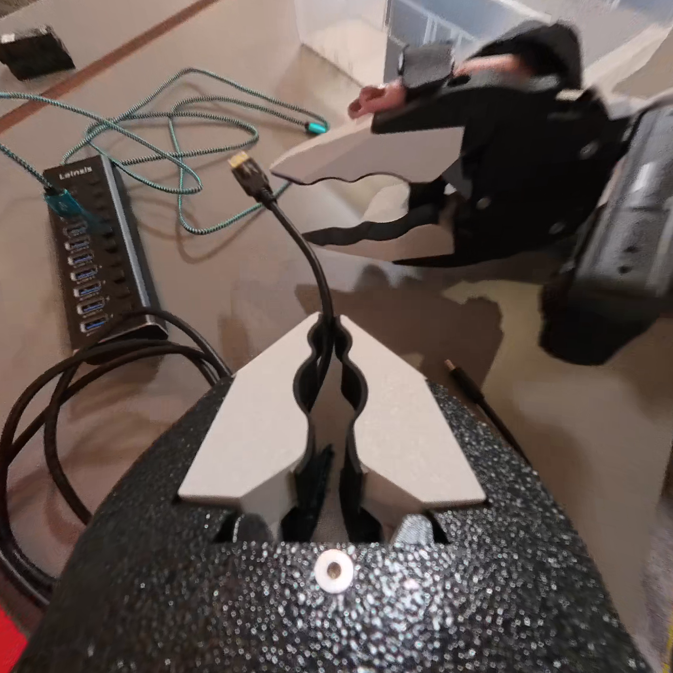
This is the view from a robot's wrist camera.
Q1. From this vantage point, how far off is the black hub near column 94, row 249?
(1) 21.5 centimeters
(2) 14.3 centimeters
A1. 1

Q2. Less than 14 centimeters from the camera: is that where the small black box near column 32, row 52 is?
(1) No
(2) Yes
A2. 1

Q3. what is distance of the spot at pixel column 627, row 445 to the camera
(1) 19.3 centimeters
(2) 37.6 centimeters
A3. 1

